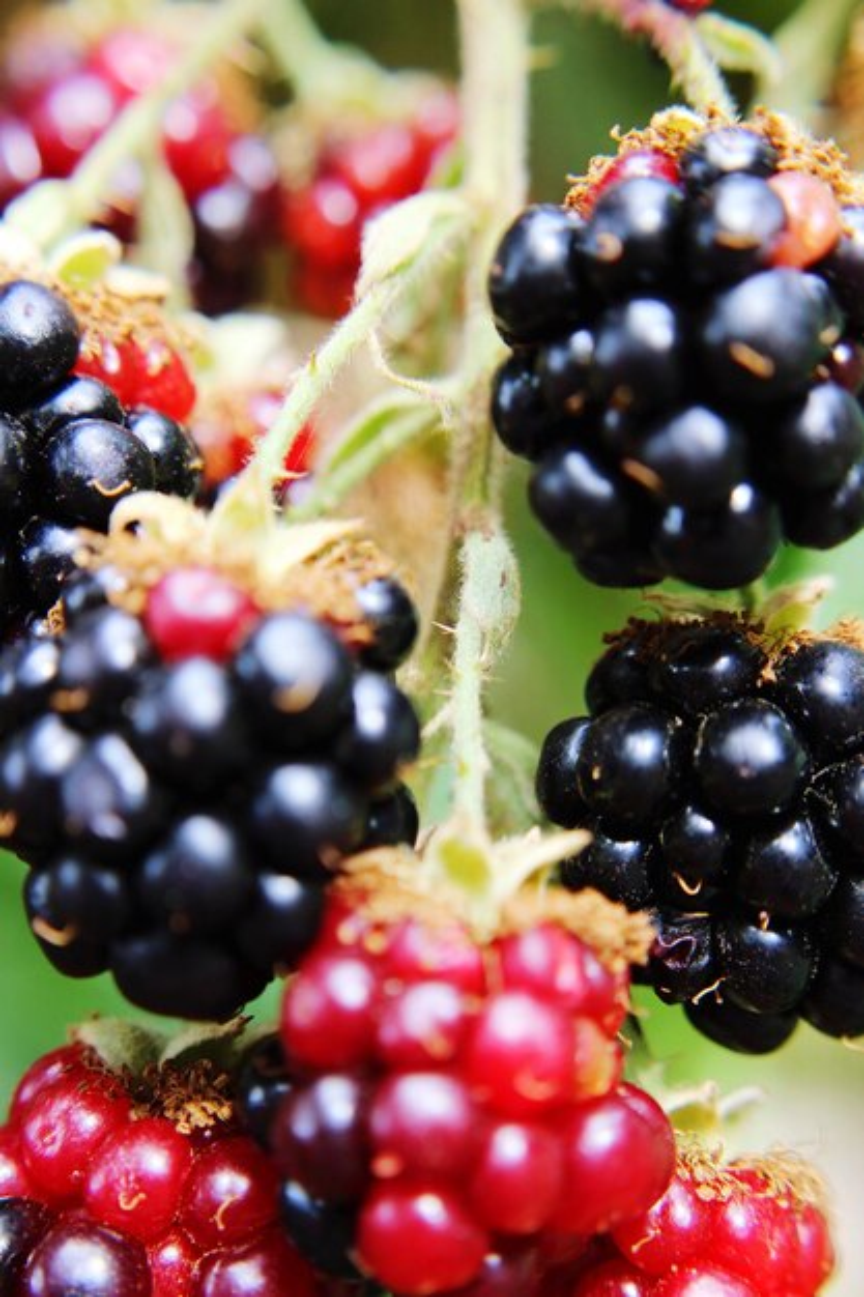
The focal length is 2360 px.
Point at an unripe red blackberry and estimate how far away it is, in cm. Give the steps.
Pixel: (452, 1084)
Endpoints: (373, 1279), (527, 898)
Apparent size = sqrt((527 - 373)**2 + (1279 - 898)**2) = 411 px
Real size ~ 2.0 cm
Distance = focal length * real size / apparent size = 2360 * 2.0 / 411 = 11.5 cm
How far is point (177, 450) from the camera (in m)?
0.14
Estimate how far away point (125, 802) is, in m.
0.11
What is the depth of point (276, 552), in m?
0.12
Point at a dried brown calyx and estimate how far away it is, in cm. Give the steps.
Pixel: (237, 558)
Endpoints: (83, 541), (386, 574)
Apparent size = sqrt((386 - 83)**2 + (574 - 541)**2) = 305 px
Real size ~ 1.6 cm
Distance = focal length * real size / apparent size = 2360 * 1.6 / 305 = 12.4 cm
